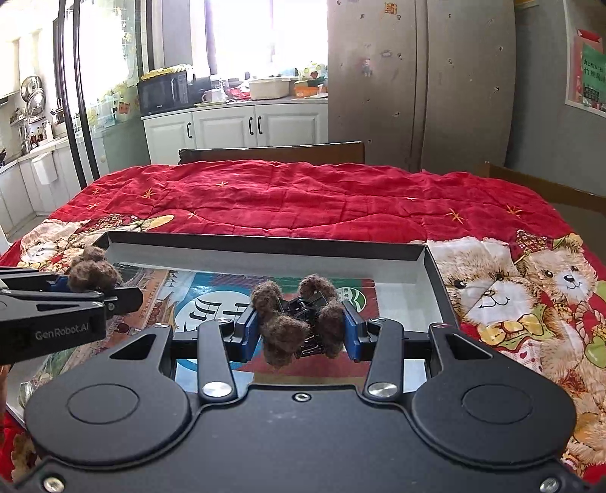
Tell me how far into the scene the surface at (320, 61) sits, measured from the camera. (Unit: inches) 64.2
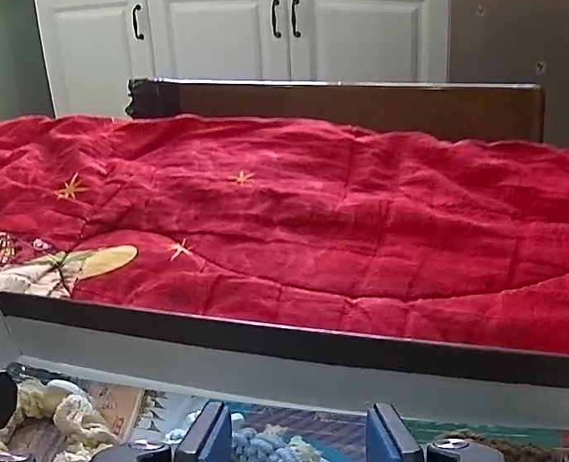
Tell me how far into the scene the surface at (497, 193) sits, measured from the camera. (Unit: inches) 16.2
